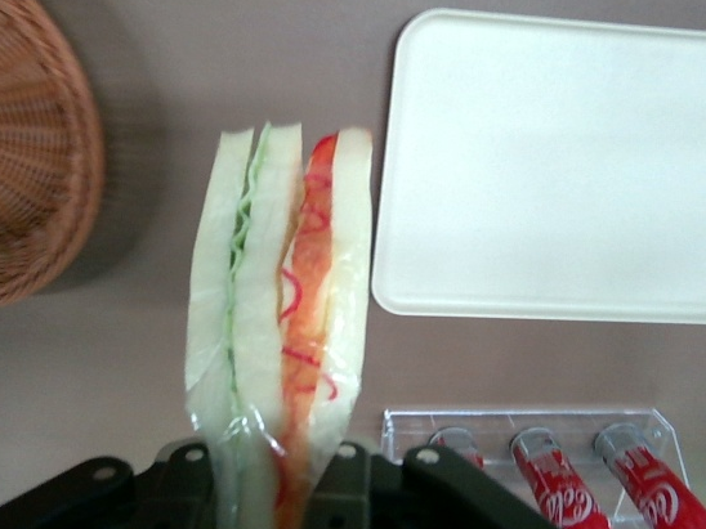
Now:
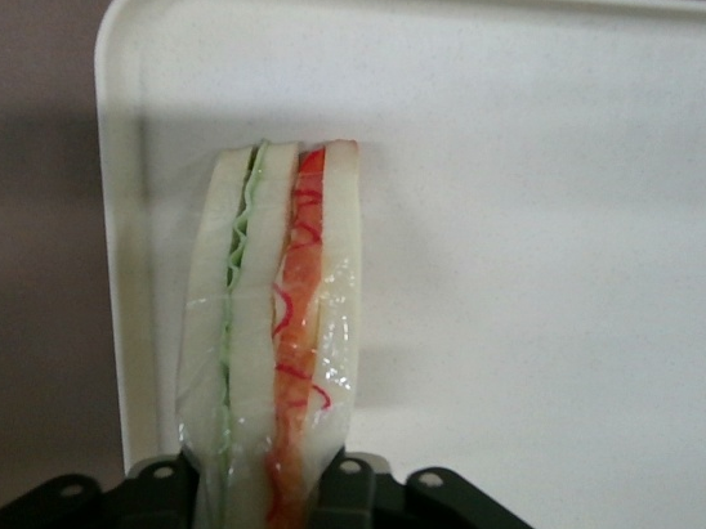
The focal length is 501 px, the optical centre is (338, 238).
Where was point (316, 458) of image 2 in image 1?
moved
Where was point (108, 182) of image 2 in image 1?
[389, 105]
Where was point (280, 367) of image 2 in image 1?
moved
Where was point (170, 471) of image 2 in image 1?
on the gripper
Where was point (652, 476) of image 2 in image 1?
[618, 258]
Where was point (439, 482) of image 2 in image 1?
on the gripper
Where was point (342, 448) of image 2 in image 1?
on the gripper
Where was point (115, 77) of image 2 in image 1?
[397, 59]
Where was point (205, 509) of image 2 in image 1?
on the gripper
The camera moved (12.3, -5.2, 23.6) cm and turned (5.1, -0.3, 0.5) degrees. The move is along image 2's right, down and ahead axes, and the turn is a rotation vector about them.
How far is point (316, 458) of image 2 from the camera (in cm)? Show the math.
In image 1: it moved, so can't triangulate
Estimated depth ≈ 11.4 cm
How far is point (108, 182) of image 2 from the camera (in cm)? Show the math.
In image 1: (389, 105)
Lens distortion: small
Without the rotation = (389, 105) rotated by (-5.1, 0.3, -0.5) degrees = (390, 151)
Disparity in x = 390 - 108 = 282 px
Pixels from centre = 390 - 338 = 52 px
Depth = (focal length × move right - pixels from centre × move ahead) / disparity = (501 × 12.3 - 52 × 23.6) / 282 = (6162.3 - 1227.2) / 282 = 4935.1 / 282 = 17.5 cm
